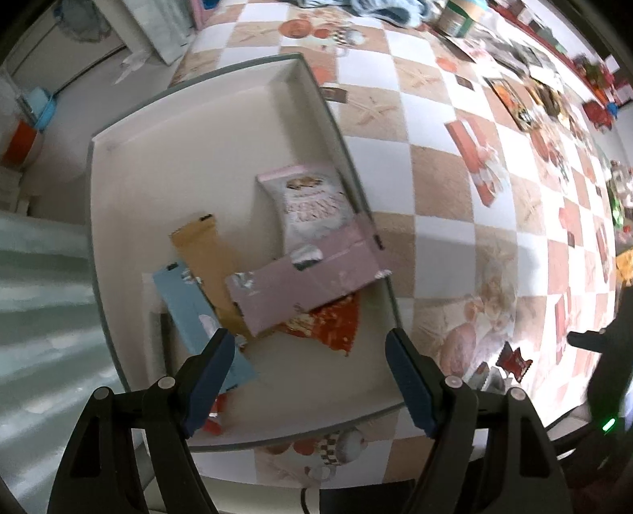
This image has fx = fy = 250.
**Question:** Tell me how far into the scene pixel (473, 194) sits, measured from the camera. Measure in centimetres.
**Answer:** 19.4 cm.

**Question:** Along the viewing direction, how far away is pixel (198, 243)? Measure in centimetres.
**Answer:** 15.8 cm.

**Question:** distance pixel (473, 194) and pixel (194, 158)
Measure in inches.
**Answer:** 9.8 in.

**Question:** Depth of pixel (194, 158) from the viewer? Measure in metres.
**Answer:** 0.176 m.

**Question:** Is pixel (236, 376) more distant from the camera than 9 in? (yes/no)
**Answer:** No.

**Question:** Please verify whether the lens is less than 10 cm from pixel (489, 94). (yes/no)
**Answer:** No.

